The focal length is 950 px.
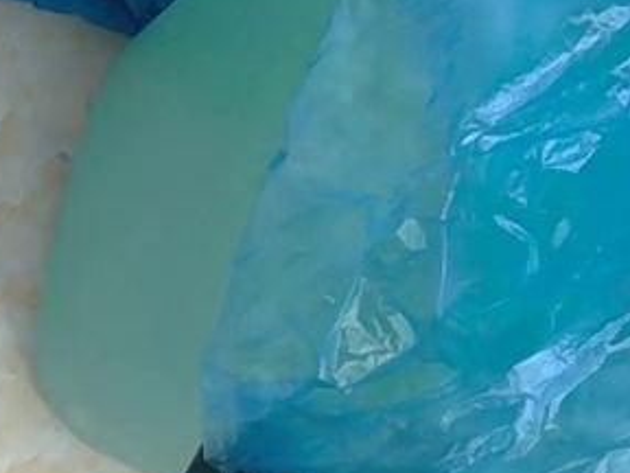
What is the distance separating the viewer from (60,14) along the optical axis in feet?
1.25

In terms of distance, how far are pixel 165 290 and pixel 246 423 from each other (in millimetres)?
174

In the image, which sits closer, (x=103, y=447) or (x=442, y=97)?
(x=442, y=97)

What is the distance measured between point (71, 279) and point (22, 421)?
2.42 inches

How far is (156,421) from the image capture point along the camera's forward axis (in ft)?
0.99

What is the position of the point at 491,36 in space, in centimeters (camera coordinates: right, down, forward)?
(2.6, -3.0, 15.0)

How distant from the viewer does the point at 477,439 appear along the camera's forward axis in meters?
0.13

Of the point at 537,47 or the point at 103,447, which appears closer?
the point at 537,47

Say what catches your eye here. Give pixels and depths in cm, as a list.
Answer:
- green wall (167, 246): 29.5 cm

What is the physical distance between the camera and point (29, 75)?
371 millimetres

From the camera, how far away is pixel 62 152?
1.232 feet

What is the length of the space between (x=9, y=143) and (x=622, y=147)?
0.27 metres

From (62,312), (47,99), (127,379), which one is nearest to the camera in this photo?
(127,379)

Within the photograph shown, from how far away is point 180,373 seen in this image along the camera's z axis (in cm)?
28.2

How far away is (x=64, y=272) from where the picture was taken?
0.35 metres

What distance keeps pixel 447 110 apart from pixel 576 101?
2.6cm

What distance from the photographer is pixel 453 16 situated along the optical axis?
0.15m

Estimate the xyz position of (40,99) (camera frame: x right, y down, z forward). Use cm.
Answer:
(-10.9, -5.3, 37.3)
